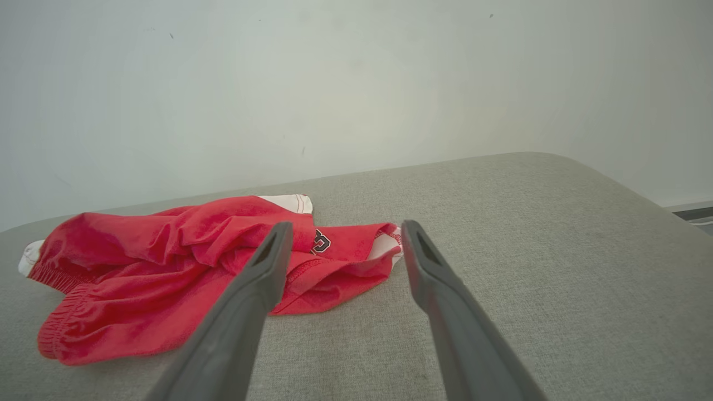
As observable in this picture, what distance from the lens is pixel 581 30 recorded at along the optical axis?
460 mm

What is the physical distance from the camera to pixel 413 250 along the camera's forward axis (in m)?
0.091

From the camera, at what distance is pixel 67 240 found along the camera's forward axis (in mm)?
224

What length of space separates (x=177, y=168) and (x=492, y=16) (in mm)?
664

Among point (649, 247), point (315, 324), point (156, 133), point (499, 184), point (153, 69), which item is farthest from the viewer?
point (156, 133)

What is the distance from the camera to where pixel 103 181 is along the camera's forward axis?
57.8 cm

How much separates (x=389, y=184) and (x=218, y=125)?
14.73 inches

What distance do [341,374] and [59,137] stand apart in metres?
0.737

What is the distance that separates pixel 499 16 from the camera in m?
0.453

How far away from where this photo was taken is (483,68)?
493mm

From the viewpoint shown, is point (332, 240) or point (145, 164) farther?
point (145, 164)

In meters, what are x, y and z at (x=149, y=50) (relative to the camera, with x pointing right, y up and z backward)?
(-0.361, 0.260, -0.464)

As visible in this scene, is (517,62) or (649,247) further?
(517,62)

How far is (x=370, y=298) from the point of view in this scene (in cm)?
20.9

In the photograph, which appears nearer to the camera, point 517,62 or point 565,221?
point 565,221

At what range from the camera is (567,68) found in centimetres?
49.1

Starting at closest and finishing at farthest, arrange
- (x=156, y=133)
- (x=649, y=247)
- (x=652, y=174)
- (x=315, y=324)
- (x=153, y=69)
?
(x=315, y=324) < (x=649, y=247) < (x=153, y=69) < (x=156, y=133) < (x=652, y=174)

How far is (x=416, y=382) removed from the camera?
0.522ft

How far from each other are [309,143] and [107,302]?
42.2cm

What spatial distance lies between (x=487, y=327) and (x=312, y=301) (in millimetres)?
158

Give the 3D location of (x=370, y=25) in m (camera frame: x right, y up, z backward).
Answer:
(0.024, 0.293, -0.458)

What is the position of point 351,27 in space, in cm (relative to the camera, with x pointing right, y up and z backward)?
(-0.8, 29.0, -45.9)

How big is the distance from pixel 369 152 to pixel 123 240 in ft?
1.401
